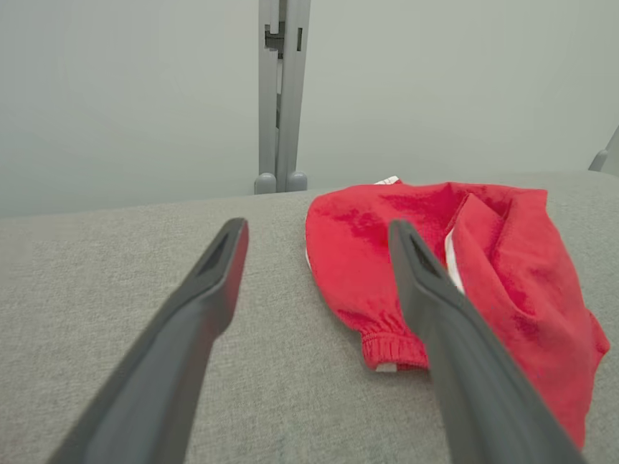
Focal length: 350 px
Prompt: Say which is nearer to the lens: the garment at [516, 272] or the spot at pixel [407, 110].
Response: the garment at [516, 272]

Prompt: Pick the nearer of the spot at pixel [287, 248] and the spot at pixel [457, 416].
Response: the spot at pixel [457, 416]

Prompt: Now determine: the spot at pixel [259, 373] or the spot at pixel [268, 24], which is farther from the camera?
Response: the spot at pixel [268, 24]

Prompt: closer to camera: the spot at pixel [307, 228] or the spot at pixel [488, 4]?
Response: the spot at pixel [307, 228]

Prompt: The spot at pixel [268, 24] is how far from the garment at [516, 272]? Give it in inches.
Response: around 20.0 in

